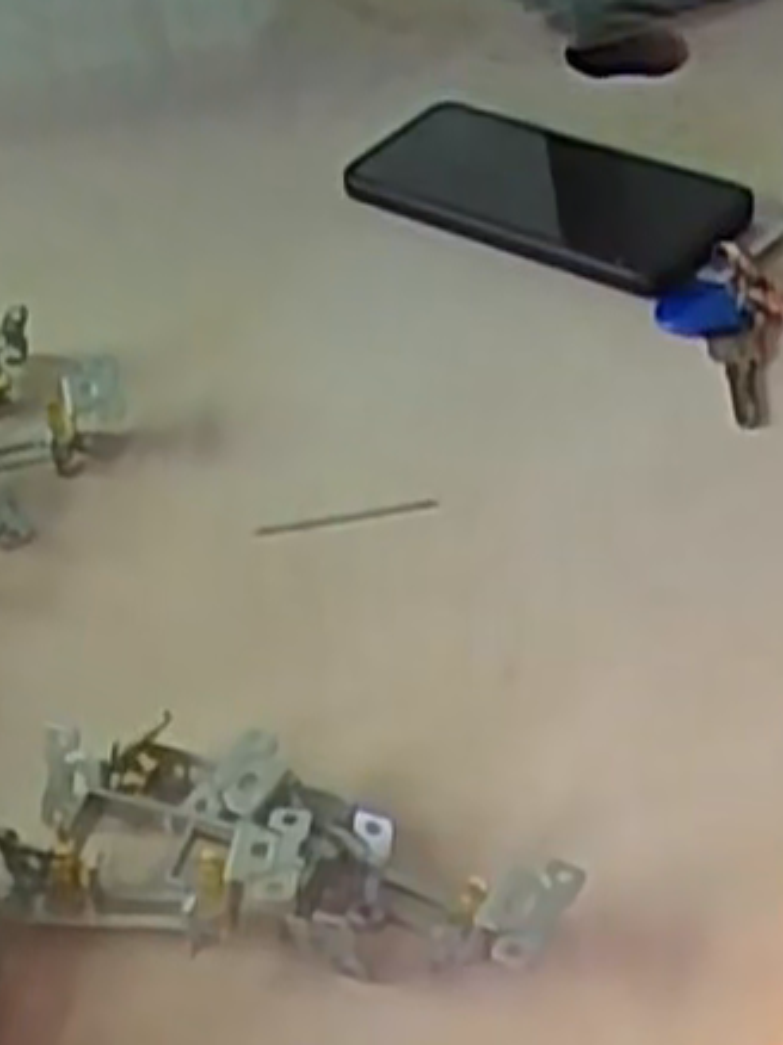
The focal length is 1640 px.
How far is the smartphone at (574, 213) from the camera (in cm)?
69.6
